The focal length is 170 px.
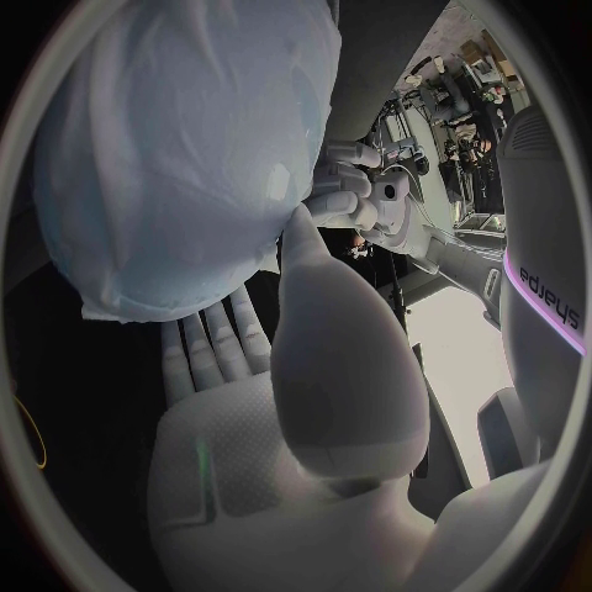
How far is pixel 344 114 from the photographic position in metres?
0.292
